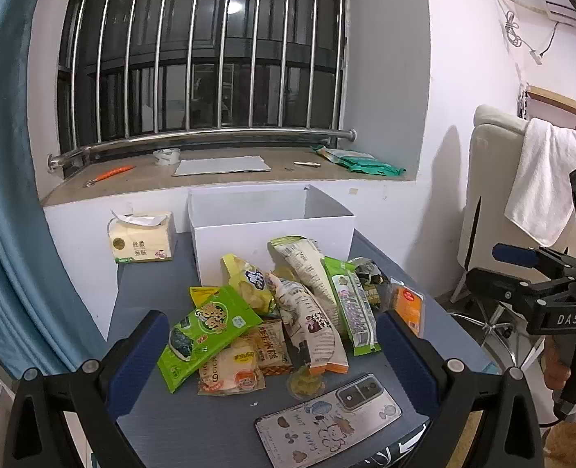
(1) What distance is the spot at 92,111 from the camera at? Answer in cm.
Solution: 68.7 cm
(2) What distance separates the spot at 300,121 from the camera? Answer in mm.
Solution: 1036 mm
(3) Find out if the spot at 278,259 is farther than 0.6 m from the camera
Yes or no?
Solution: no
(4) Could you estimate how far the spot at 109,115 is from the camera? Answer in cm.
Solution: 73.0 cm
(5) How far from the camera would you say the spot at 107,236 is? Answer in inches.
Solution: 20.1 in
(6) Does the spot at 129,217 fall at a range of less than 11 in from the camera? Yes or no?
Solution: no
